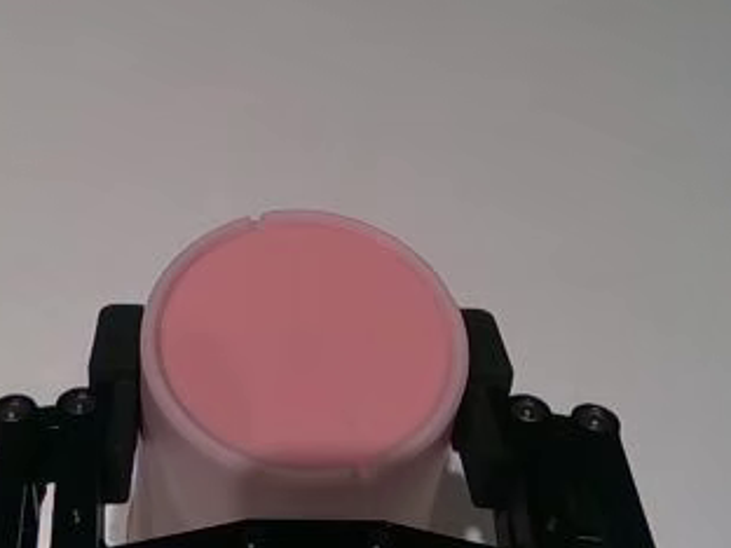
Question: Answer this for the image: the spot at pixel x=301, y=322 closer to the camera than the spot at pixel x=94, y=99? Format: JSON
Answer: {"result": true}

Question: So how far is the spot at pixel x=303, y=73 from the spot at pixel x=301, y=31? Use inches. Format: JSON
Answer: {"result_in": 0.7}

Question: If I'm looking through this camera, how far away is the spot at pixel x=55, y=69? Use inches. Format: JSON
Answer: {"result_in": 11.5}

Question: Taking 6 in as the threshold, is the spot at pixel x=455, y=66 beyond it from the camera? Format: JSON
Answer: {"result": true}

Question: Compute the depth of the spot at pixel x=303, y=73 in camera coordinates. Use inches. Format: JSON
Answer: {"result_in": 11.6}

